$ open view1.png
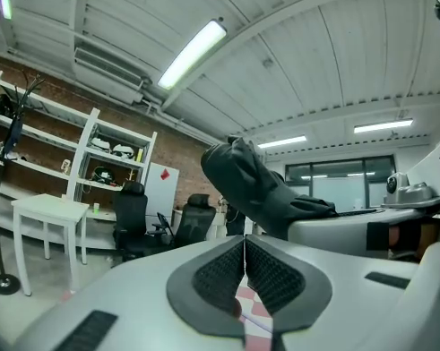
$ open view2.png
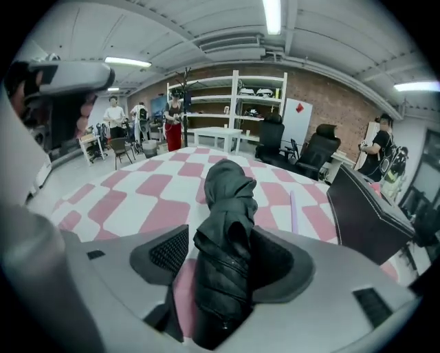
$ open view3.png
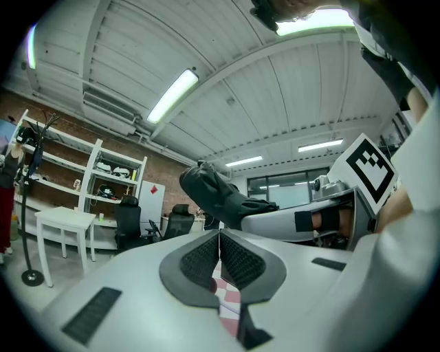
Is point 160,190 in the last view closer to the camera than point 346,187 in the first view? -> yep
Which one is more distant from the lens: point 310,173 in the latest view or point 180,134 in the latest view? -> point 310,173 in the latest view
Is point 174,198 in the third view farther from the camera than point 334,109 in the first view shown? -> yep
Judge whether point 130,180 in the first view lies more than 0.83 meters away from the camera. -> yep
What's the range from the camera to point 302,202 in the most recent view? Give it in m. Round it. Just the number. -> 3.4
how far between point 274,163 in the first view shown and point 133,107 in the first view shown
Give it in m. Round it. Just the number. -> 4.5
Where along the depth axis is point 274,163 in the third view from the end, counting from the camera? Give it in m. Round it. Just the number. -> 4.6
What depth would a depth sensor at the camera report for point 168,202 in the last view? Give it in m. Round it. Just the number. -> 2.8
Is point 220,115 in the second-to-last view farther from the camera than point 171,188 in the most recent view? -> nope
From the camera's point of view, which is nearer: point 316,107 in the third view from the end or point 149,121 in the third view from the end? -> point 316,107 in the third view from the end
